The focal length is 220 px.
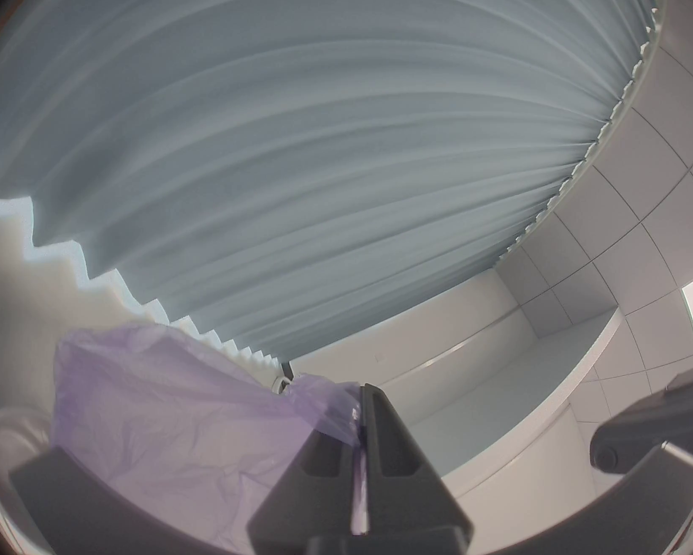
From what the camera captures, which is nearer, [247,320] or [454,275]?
[247,320]

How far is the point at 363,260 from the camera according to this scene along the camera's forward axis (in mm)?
989

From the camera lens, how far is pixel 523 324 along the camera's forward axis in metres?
2.10

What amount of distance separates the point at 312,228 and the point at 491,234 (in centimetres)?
142.0

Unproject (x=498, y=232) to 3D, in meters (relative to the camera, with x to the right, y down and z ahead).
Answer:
(1.166, -0.348, 1.441)

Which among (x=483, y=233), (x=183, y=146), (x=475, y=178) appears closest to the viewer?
(x=183, y=146)

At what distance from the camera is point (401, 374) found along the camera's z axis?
6.415 feet

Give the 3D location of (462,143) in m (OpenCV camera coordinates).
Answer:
(0.375, -0.440, 0.589)

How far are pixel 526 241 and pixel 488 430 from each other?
1.85 metres

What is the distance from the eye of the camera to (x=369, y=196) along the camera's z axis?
68.5cm

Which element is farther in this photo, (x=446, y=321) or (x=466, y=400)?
(x=446, y=321)

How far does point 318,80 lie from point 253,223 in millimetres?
419

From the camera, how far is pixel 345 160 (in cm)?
51.3

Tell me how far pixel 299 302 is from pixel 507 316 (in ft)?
7.77

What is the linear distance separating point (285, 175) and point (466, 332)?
2287 mm

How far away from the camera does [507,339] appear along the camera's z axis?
2045 mm

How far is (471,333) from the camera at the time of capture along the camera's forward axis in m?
2.08

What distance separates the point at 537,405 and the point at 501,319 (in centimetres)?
146.0

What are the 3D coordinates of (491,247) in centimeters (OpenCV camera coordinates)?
(127.9, -26.6, 169.5)

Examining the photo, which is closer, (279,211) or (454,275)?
(279,211)

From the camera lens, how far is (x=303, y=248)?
0.77m

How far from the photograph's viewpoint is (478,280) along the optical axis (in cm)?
229.6

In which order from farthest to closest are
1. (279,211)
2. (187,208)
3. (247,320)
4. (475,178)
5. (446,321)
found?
(446,321) → (247,320) → (475,178) → (279,211) → (187,208)
